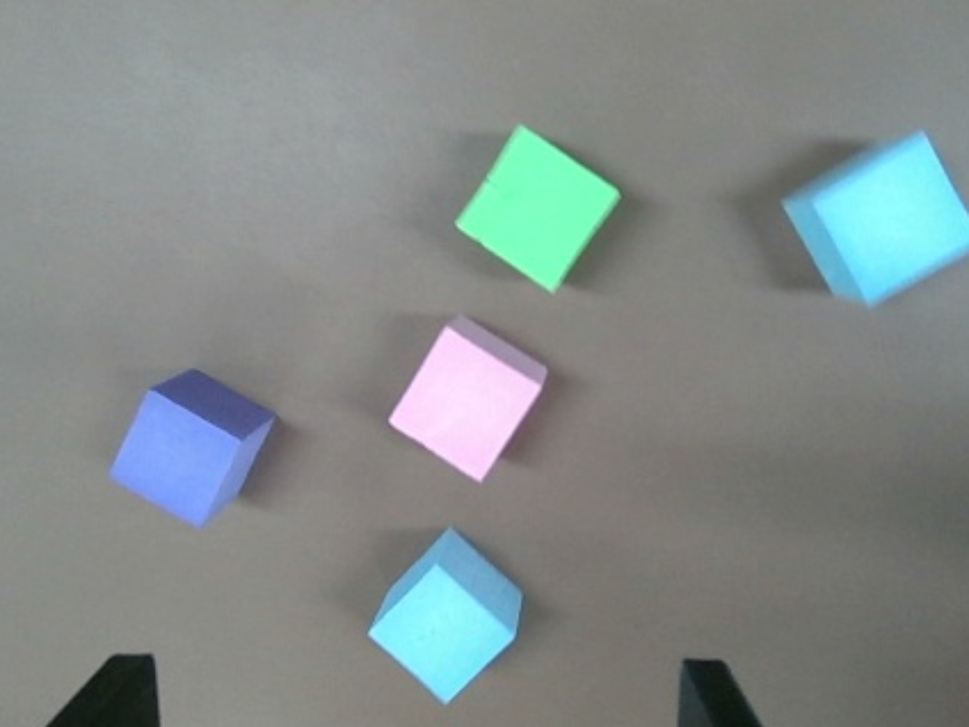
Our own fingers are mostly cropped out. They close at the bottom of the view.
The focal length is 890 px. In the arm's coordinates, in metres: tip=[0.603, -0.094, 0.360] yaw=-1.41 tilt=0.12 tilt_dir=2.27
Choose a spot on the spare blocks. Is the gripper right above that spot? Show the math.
Spare blocks: at (467, 401)
Spot straight below the gripper: (513, 406)
Offset right in the image ≈ -0.024 m
Offset up in the image ≈ 0.004 m
Image right, in the arm's axes = (cos(yaw), sin(yaw)) = (cos(-1.41), sin(-1.41)) = (0.160, -0.987)
Image up, in the arm's axes = (-sin(yaw), cos(yaw)) = (0.987, 0.160)
Move = offset right × image right + offset up × image up = -0.024 × (0.160, -0.987) + 0.004 × (0.987, 0.160) = (0.000, 0.024) m
Goal = tip + move = (0.603, -0.094) + (0.000, 0.024) = (0.603, -0.070) m
Distance to move = √(0.000² + 0.024²) = 0.024 m
Lined up (within 0.02 m)? 0.024 ≥ 0.02, so no
